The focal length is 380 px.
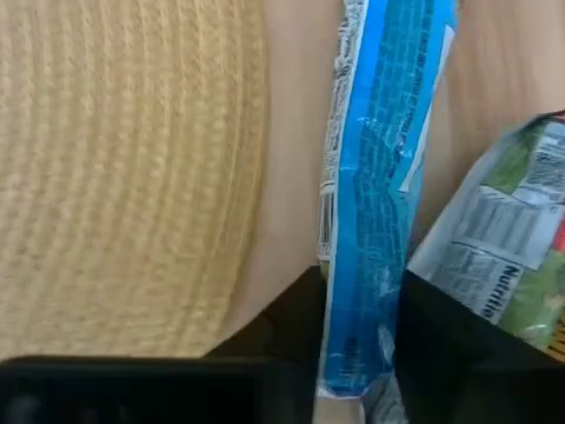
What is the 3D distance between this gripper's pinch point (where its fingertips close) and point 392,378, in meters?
0.029

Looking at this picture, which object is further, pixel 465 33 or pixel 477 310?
pixel 465 33

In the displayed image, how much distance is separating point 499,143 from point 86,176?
0.417 feet

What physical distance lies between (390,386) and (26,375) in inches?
3.29

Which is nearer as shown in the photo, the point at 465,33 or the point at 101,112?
the point at 101,112

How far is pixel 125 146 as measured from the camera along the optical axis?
4.70 inches

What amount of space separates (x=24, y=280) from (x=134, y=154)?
0.048 metres

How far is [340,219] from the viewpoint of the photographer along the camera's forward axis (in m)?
0.083

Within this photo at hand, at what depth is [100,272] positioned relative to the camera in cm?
11.7

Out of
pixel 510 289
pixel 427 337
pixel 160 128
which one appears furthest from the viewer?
pixel 160 128

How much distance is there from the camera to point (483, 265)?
0.105 meters

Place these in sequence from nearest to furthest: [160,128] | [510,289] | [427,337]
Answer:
[427,337]
[510,289]
[160,128]

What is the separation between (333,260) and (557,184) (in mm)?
72

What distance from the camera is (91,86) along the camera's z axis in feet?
0.388

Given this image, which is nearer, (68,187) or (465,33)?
(68,187)

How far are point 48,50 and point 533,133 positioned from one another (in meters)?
0.147

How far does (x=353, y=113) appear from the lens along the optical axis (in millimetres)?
84

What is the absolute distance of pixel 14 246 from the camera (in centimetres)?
11.4

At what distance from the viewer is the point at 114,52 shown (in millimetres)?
119

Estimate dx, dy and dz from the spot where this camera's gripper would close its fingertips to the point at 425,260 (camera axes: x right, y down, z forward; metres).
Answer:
(0.028, -0.005, 0.007)

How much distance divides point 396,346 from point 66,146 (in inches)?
4.25

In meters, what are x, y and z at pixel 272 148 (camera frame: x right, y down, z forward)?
(-0.003, -0.021, 0.126)

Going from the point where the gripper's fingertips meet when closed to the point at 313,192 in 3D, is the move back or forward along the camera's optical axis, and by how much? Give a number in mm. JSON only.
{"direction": "forward", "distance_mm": 19}

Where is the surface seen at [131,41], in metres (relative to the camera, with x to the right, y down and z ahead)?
(-0.046, -0.052, 0.120)

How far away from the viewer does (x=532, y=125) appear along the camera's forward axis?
111 millimetres

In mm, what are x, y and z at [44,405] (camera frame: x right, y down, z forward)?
(-23, 19, 38)

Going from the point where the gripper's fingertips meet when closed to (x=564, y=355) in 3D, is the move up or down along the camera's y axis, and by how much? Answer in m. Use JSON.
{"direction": "down", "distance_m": 0.020}
